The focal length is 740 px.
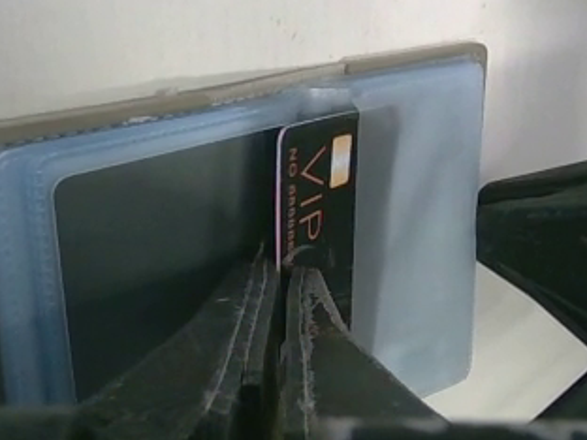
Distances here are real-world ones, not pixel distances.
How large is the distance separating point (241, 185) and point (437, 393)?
0.131 meters

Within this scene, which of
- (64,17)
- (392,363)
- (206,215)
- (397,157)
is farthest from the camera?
(392,363)

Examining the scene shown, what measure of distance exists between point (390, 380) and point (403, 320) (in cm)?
11.0

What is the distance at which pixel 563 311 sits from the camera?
0.201m

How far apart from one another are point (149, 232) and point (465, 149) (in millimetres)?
97

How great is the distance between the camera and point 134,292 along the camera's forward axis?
133 millimetres

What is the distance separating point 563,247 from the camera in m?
0.195

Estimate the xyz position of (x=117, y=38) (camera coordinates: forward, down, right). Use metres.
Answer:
(0.127, -0.032, -0.030)

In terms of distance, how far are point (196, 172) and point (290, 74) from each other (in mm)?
36

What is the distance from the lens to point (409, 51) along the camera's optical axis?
184mm

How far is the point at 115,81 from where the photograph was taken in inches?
5.11

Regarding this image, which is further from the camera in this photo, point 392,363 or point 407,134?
point 392,363

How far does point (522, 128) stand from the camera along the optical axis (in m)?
0.233

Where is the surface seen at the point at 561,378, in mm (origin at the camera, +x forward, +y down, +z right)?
(318, 69, 116)

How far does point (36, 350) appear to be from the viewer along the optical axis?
0.405ft

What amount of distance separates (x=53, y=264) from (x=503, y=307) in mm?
180

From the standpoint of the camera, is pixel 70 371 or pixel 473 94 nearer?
pixel 70 371

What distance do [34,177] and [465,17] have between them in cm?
12.9

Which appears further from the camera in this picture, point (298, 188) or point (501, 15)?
point (501, 15)

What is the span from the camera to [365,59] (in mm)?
173

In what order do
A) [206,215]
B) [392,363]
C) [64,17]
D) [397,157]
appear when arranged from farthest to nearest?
1. [392,363]
2. [397,157]
3. [206,215]
4. [64,17]

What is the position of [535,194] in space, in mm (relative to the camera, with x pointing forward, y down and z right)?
(206, -7, 68)

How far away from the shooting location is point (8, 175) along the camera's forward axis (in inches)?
4.42
